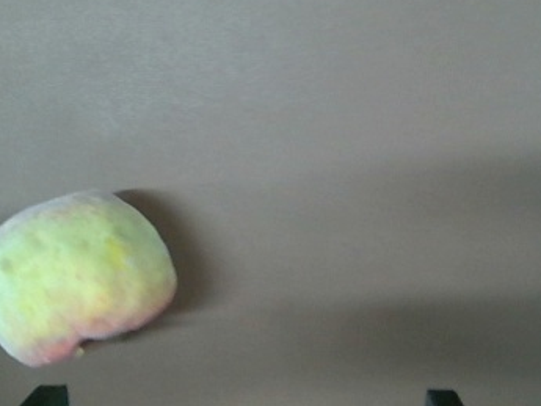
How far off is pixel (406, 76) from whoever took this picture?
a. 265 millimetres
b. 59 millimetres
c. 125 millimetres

a.

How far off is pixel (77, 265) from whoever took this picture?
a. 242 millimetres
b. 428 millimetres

a.

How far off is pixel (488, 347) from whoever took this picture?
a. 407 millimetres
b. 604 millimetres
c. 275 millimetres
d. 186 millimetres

c.

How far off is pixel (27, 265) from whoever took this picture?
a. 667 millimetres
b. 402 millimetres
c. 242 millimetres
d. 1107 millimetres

c.

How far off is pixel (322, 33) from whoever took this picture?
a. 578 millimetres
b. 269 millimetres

b.

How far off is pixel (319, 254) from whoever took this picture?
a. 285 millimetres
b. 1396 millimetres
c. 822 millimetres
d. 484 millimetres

a.

